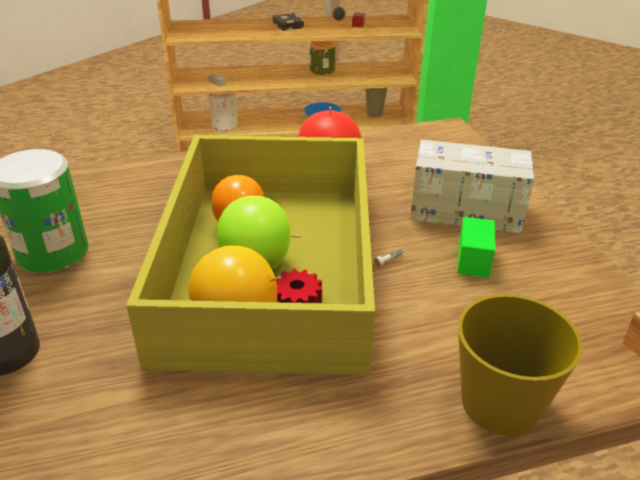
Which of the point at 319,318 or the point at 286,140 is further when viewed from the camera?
the point at 286,140

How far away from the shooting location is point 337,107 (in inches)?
88.14

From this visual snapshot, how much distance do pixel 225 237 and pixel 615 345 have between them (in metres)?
0.38

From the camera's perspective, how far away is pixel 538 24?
3601 mm

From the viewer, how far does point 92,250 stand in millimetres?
697

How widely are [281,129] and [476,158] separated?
150.1 cm

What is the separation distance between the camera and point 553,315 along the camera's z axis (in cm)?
50.7

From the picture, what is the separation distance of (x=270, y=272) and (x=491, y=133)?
2.13m

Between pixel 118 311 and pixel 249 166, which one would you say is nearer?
pixel 118 311

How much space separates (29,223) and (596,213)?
1871 mm

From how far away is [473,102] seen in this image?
2765 mm

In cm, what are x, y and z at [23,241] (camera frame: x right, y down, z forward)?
(-29.5, 0.1, 63.5)

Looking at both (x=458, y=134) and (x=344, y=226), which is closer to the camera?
(x=344, y=226)

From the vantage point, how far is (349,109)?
229.7cm

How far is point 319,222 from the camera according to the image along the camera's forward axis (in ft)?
2.42

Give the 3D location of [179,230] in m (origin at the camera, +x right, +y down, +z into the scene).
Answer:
(-0.145, -0.010, 0.660)

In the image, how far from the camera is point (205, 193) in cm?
78.7
